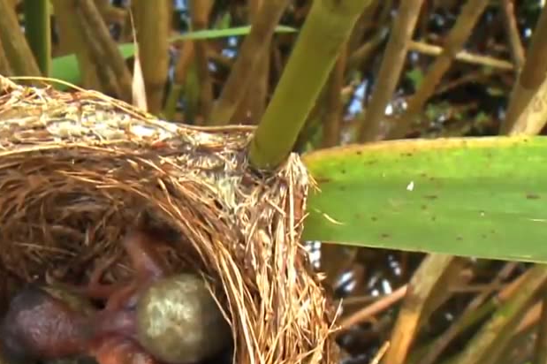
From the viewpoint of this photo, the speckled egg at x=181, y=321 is 0.266 meters away.
